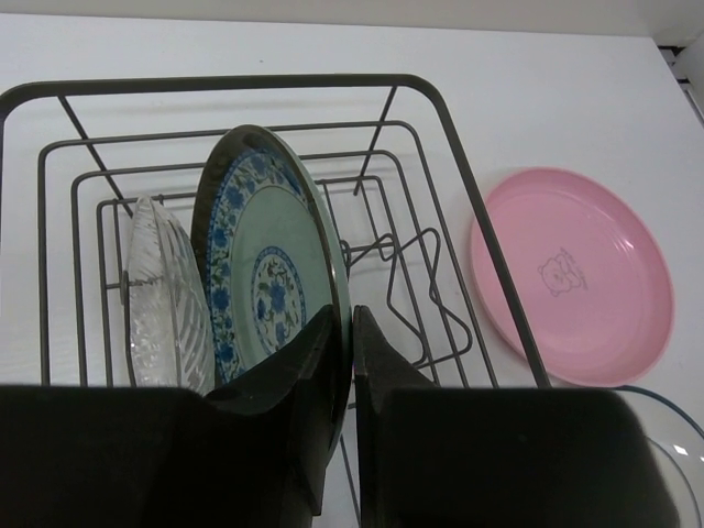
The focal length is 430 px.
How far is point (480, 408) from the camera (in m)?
0.033
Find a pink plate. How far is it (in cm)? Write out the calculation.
Location: (587, 266)
Edge pixels: (551, 169), (630, 382)
Apparent span = sqrt((630 - 551)**2 + (382 - 169)**2) = 227 px
True span ~ 20.0 cm
Distance = focal length * true span / apparent span = 430 * 20.0 / 227 = 37.9 cm
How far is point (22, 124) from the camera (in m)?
0.323
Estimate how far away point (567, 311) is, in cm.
37.8
